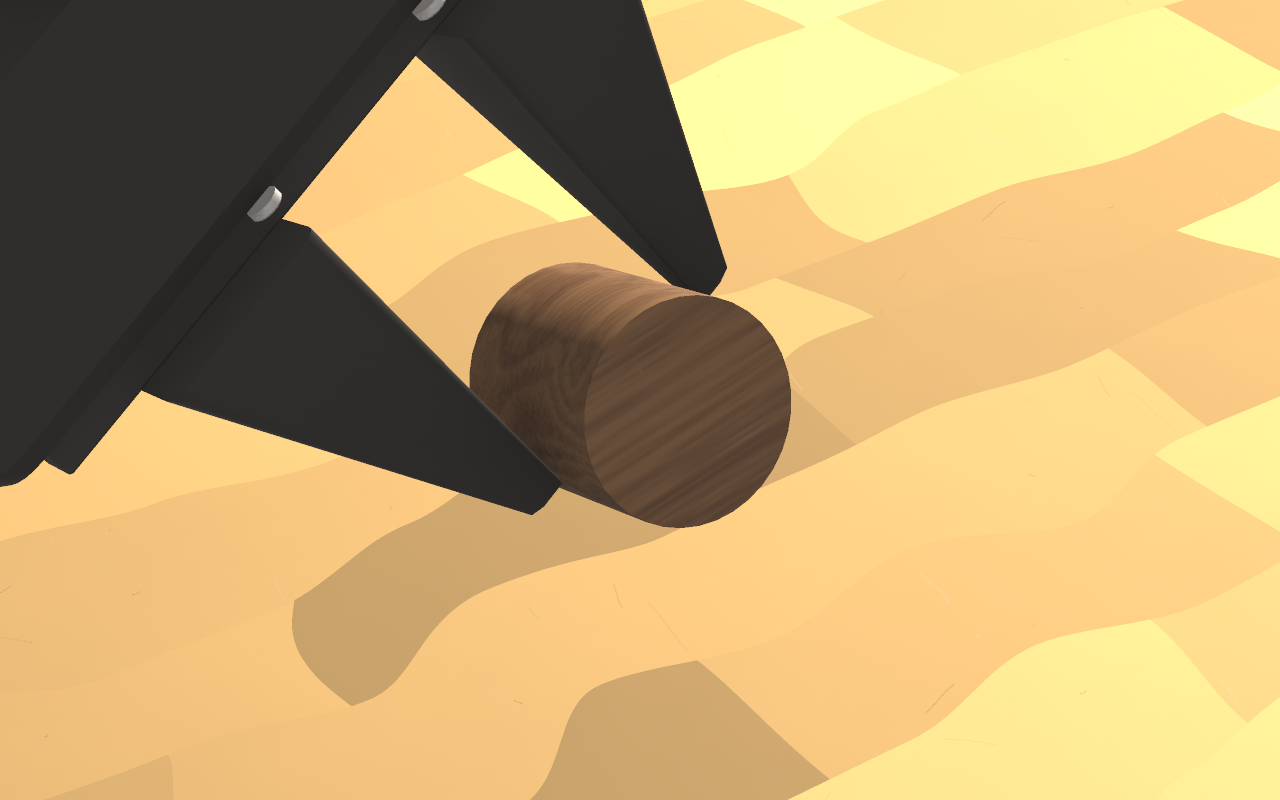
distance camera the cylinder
approximately 47.9 cm
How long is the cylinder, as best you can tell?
approximately 4.7 cm
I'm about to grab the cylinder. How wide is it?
approximately 3.1 cm
